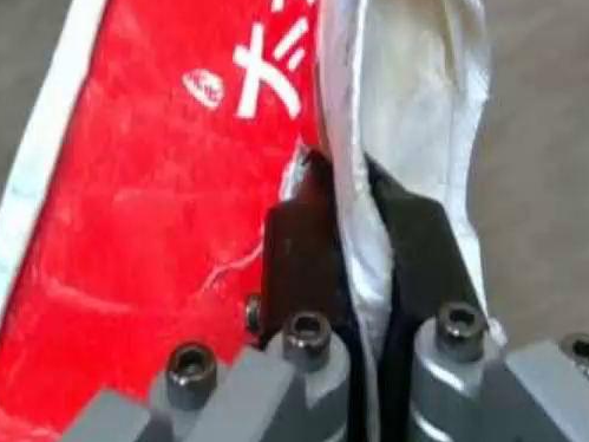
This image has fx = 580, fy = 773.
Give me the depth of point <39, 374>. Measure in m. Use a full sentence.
The camera is separated from point <39, 374> by 0.140 meters.
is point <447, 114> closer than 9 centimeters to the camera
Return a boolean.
false
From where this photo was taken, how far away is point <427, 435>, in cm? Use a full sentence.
Relative to the camera, point <427, 435> sits at a depth of 9.5 centimeters.
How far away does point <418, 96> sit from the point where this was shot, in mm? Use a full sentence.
From the viewpoint of this photo, point <418, 96> is 153 millimeters away.
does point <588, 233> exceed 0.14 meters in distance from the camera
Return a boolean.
true
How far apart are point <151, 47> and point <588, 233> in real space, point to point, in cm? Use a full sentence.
The straight-line distance between point <151, 47> and point <588, 233> is 16.8 centimeters.
